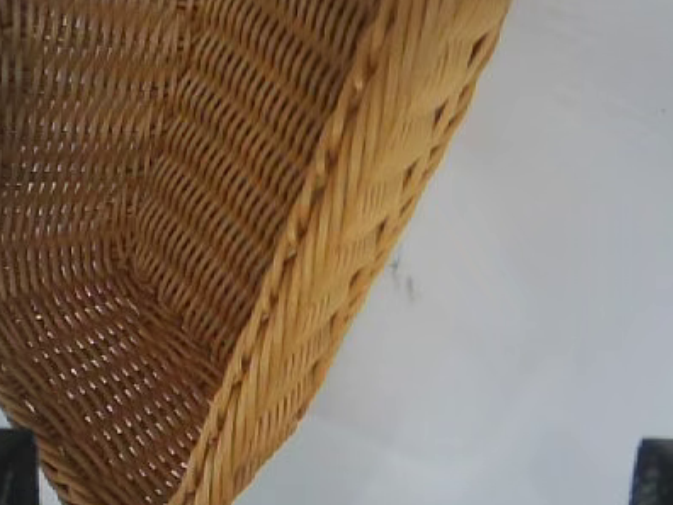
How much more distant than the surface at [629, 298] is the surface at [126, 233], in cm? Leave out the unit. 14.9
Is the gap between the camera and the surface at [609, 99] smaller than 50 cm? yes
I'm trying to figure out how much farther back the surface at [187, 184] is than the surface at [604, 313]. Any idea, in cm? Leave out the unit. 11.4
How far is the surface at [610, 209] from me, looking through this camera, in cm? Leave out the unit. 25.6
Need depth of the surface at [580, 471] from the camera. I need it in cm. Leave out the unit. 27.2
